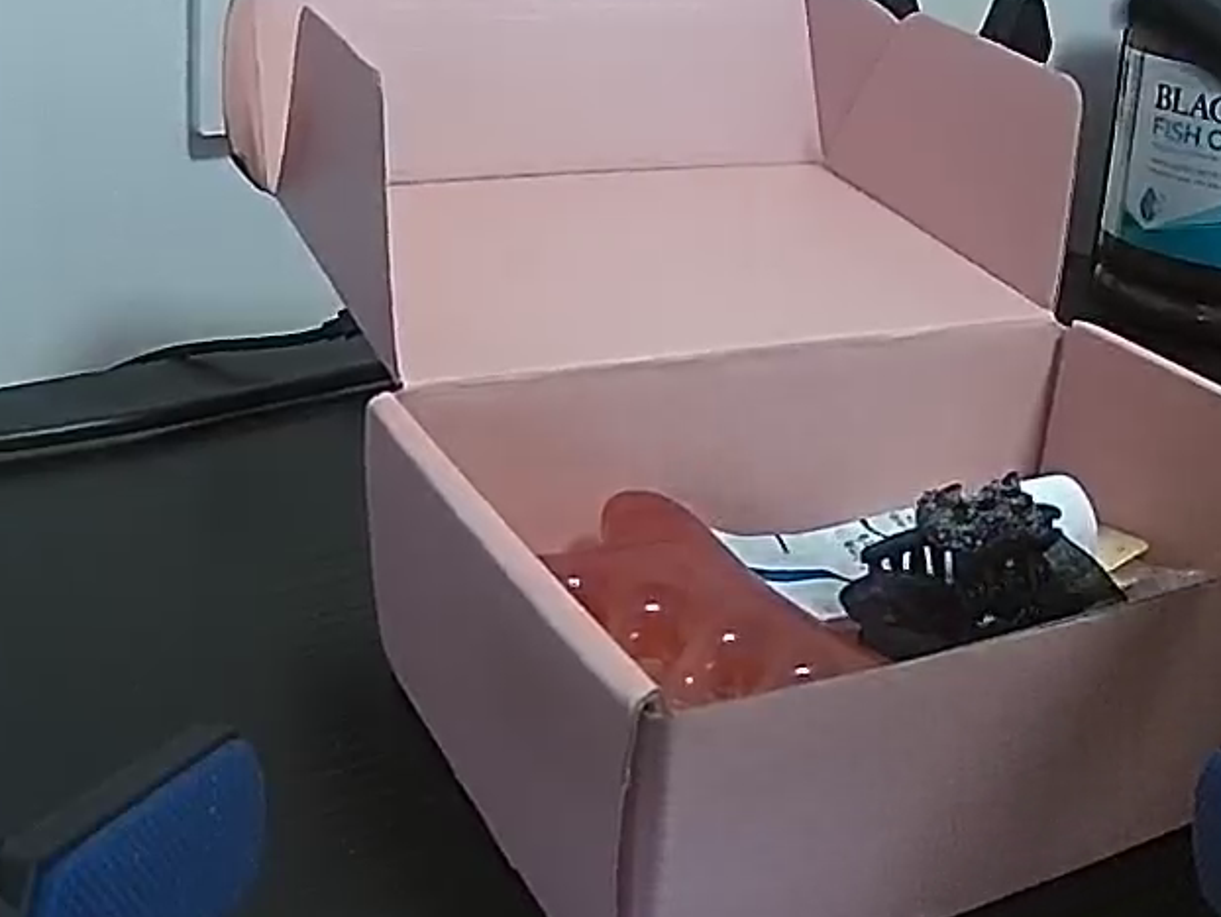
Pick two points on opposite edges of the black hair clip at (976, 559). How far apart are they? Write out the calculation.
True span ~ 4.3 cm
Opposite edges: (842, 595), (1064, 536)
Apparent span = sqrt((1064 - 842)**2 + (595 - 536)**2) = 230 px
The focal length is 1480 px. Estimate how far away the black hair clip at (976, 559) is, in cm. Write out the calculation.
Depth = focal length * true span / apparent span = 1480 * 4.3 / 230 = 27.7 cm
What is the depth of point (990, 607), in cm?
26.6
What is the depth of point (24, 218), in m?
0.419
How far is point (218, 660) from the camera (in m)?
0.288
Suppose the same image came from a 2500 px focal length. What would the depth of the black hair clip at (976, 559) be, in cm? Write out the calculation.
Depth = focal length * true span / apparent span = 2500 * 4.3 / 230 = 46.7 cm
